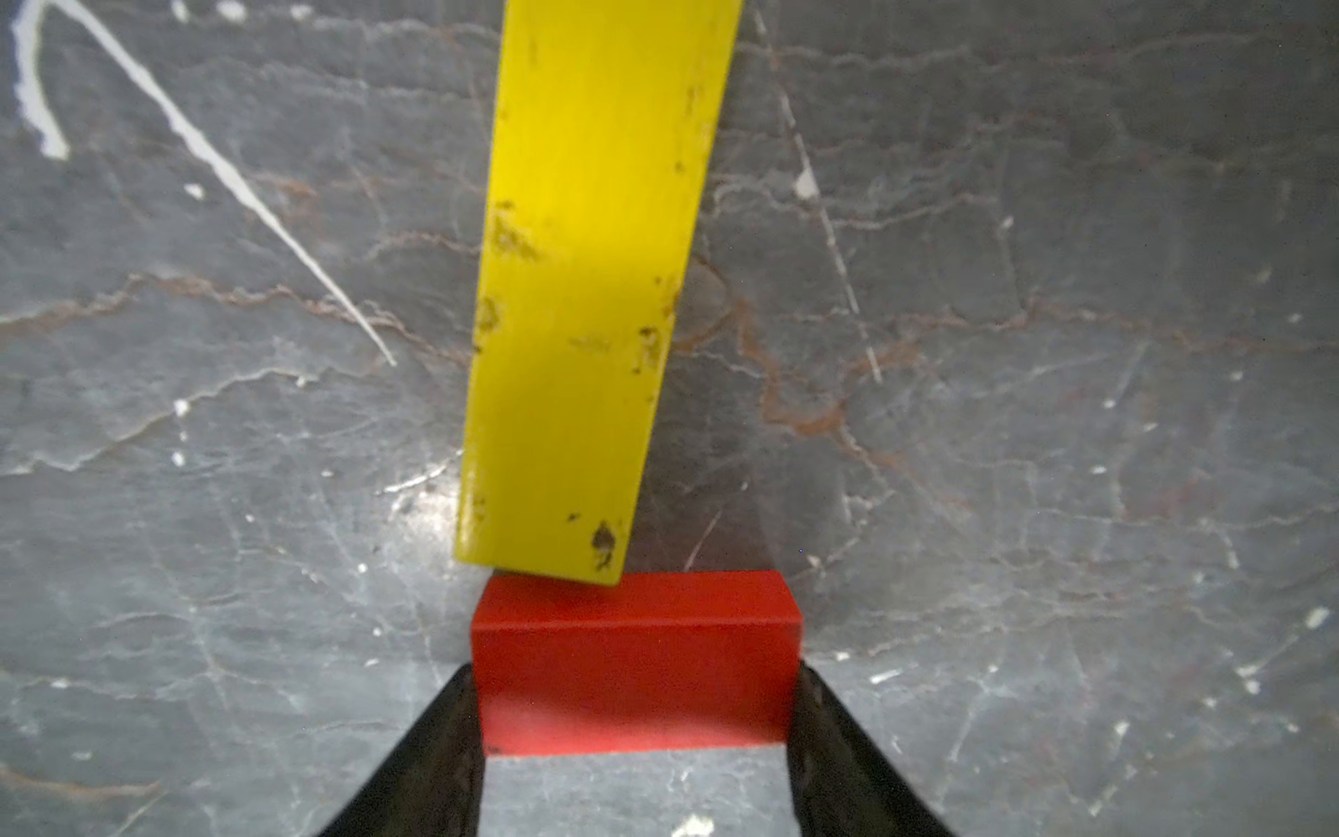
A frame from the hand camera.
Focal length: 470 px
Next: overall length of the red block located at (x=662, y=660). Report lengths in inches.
2.3 in
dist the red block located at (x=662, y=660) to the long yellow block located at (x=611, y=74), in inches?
3.3 in
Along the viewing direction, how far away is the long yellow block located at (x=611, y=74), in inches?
2.3 in
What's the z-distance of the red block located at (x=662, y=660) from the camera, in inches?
3.3 in
